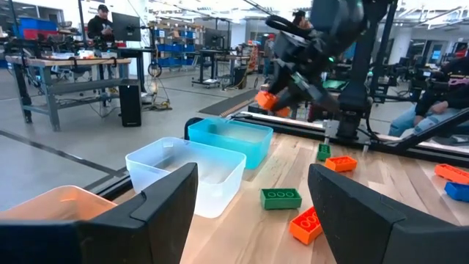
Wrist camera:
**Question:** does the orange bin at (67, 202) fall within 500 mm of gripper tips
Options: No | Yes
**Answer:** Yes

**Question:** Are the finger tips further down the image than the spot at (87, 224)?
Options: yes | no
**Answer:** no

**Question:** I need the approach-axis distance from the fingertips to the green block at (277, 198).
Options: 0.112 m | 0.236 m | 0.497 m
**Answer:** 0.236 m

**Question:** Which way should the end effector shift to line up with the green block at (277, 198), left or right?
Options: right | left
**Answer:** right

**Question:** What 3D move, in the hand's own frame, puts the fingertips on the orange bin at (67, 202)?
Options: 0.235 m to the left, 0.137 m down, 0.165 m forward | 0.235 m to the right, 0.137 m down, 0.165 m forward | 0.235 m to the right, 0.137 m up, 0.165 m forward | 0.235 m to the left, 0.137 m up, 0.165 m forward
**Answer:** 0.235 m to the left, 0.137 m down, 0.165 m forward

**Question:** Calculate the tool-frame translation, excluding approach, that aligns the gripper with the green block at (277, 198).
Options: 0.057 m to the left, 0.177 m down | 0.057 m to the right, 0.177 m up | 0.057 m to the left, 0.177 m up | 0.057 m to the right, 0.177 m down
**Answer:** 0.057 m to the right, 0.177 m down

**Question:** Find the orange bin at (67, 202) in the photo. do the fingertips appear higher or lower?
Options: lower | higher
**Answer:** higher

